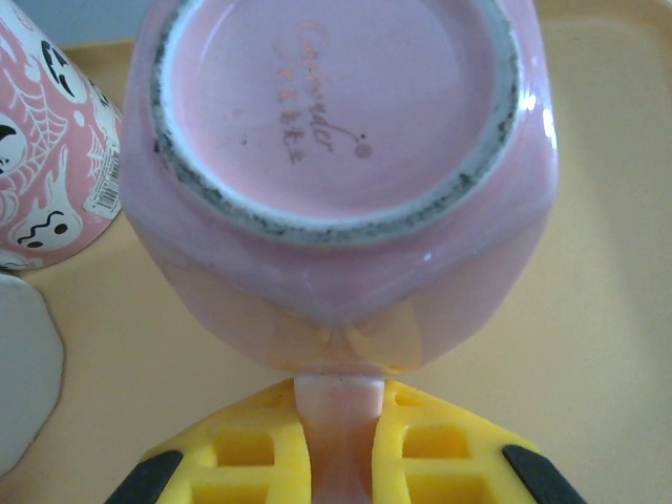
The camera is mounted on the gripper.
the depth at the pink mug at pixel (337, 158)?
5.3 cm

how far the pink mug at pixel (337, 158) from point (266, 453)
5.0 cm

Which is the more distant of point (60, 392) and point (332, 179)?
Point (60, 392)

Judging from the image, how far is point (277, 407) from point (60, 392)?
11.9 cm

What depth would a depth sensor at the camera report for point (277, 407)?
7.8 cm

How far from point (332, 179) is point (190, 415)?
12.8 cm

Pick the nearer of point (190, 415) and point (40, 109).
Point (40, 109)

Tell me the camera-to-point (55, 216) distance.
14.2 cm

